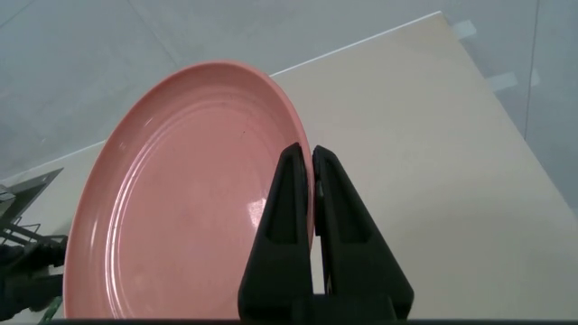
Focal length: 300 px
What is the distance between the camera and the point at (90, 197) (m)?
0.185

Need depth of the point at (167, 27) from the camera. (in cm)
70.0

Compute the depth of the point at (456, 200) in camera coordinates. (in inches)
11.8

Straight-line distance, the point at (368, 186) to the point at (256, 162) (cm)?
24.4

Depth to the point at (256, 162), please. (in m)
0.150

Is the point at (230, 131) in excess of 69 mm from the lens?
yes

